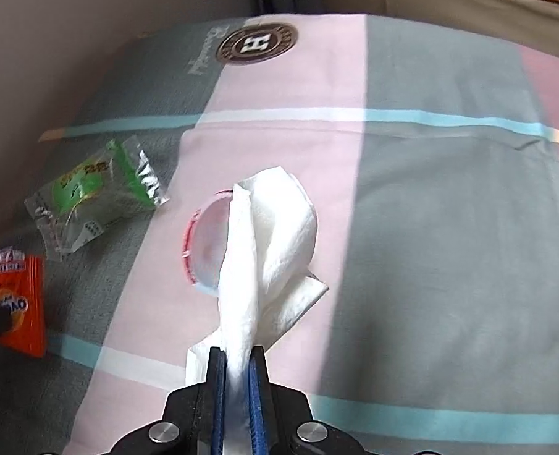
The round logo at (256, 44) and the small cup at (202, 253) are 25.0 cm apart.
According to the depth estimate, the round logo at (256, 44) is 35.9 cm from the camera.
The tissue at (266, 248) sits 14.3 cm from the camera.
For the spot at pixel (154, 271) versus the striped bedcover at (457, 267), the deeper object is the spot at pixel (154, 271).
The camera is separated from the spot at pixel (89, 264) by 24.4 cm.
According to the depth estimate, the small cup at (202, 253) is 21.6 cm from the camera.
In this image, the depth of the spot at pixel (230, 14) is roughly 88.5 cm.
